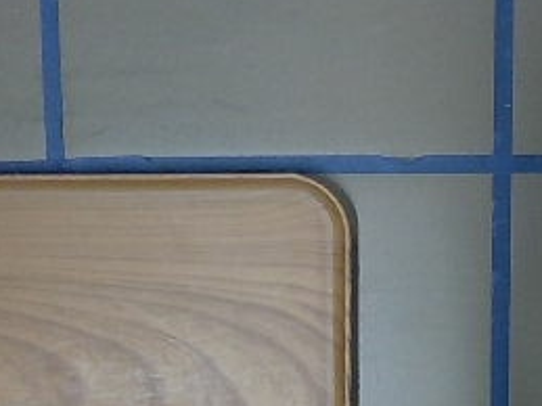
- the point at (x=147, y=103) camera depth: 0.538 m
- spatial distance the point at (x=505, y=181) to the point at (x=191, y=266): 0.176 m
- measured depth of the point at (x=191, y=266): 0.533 m
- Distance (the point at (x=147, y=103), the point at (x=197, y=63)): 0.035 m
